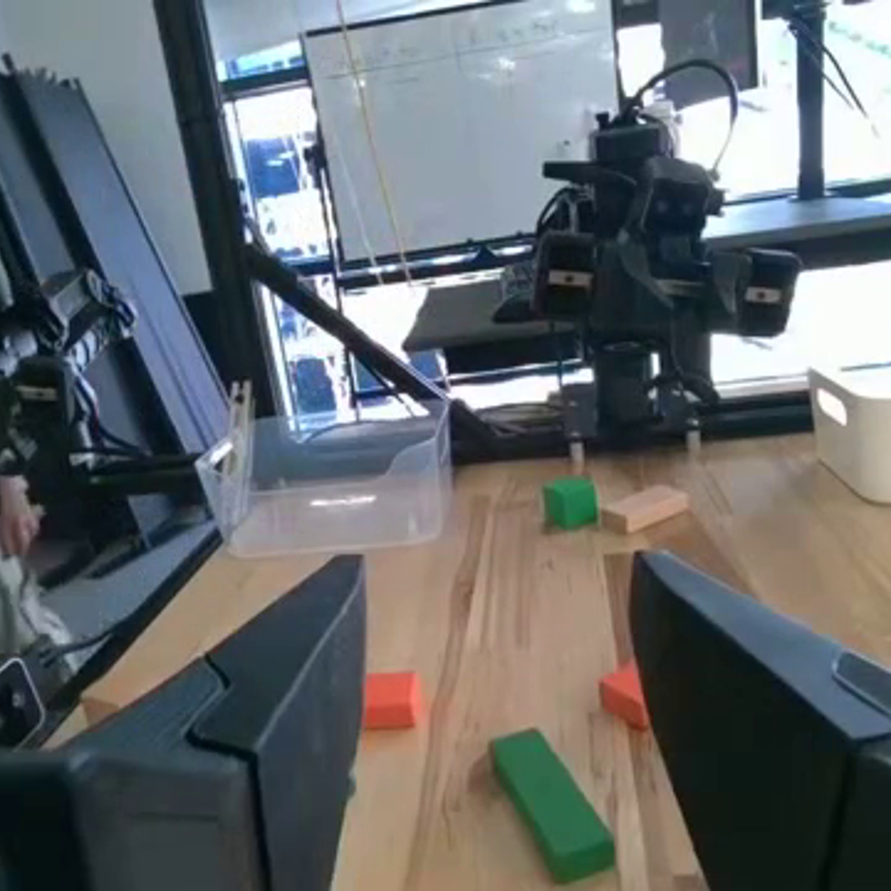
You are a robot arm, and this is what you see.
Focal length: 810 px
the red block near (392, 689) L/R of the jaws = left
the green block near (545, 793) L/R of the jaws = right
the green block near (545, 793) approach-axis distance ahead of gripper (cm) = 16.8
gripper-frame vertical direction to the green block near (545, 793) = down
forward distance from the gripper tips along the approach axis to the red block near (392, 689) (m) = 0.254
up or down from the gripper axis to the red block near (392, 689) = down
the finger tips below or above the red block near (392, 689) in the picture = above
